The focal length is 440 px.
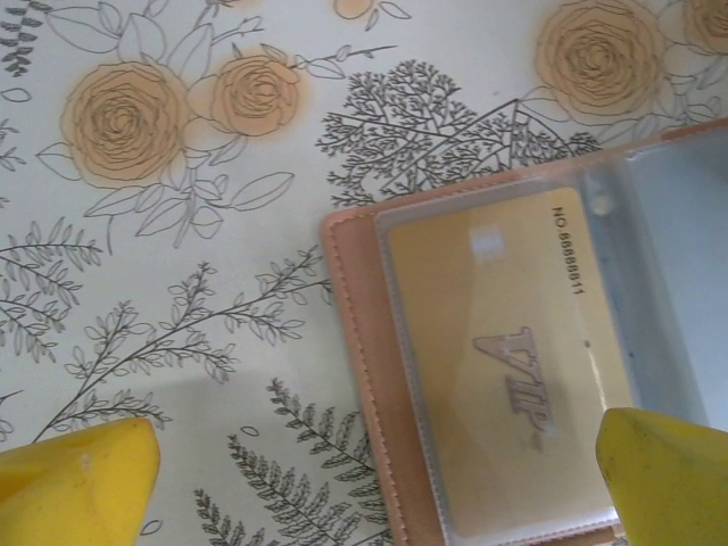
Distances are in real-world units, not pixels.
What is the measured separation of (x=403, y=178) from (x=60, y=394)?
0.120 m

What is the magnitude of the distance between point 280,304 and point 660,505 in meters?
0.099

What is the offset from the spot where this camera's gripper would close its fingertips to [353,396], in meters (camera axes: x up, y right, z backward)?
(-0.001, -0.006, -0.034)

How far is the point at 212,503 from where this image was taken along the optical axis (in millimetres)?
126

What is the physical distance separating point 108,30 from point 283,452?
141 mm

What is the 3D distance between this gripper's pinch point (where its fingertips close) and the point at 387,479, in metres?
0.037

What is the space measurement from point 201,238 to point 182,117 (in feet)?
0.126

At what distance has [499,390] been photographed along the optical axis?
11.9cm

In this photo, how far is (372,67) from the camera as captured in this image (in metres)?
0.136

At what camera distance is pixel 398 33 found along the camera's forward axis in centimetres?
13.7

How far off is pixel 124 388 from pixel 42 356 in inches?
1.06

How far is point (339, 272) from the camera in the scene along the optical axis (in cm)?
12.9

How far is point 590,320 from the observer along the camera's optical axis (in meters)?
0.119

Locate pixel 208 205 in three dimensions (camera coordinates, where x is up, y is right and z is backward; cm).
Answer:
(2.1, -4.8, -13.3)

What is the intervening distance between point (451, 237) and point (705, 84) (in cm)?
9.3

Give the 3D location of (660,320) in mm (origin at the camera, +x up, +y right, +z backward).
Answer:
(-13, 80, -121)

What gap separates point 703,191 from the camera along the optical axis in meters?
0.120

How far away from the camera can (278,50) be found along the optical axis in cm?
13.7

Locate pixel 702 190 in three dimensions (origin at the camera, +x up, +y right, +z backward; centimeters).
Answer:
(2.3, 9.2, -12.0)

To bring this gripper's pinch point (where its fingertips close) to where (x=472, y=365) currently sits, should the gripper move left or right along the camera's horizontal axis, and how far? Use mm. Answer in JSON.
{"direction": "right", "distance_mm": 26}

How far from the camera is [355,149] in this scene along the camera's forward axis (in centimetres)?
13.4

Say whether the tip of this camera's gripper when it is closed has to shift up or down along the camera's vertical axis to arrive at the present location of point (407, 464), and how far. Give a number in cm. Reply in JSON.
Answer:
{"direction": "down", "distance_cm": 1.8}
